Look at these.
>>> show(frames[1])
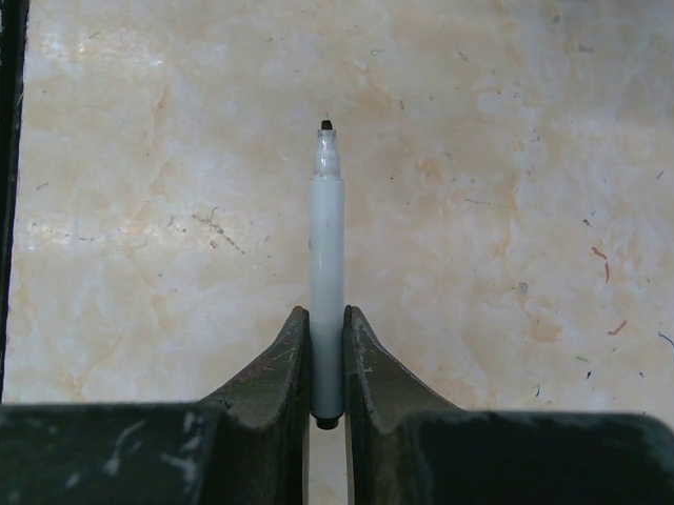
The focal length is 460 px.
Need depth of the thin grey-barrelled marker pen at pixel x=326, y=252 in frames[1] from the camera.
117 mm
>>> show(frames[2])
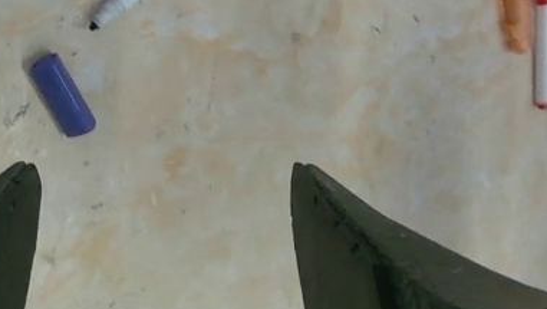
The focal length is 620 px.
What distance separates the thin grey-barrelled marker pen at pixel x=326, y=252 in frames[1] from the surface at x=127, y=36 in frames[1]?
192 mm
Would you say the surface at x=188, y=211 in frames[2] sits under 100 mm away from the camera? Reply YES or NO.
NO
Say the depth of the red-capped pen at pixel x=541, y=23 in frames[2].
442 mm
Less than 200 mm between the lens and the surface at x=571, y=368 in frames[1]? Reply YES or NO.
NO
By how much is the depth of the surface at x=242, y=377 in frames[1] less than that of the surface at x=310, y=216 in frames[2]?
40 mm
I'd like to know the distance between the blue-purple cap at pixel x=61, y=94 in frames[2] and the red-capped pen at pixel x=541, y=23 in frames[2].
347 mm
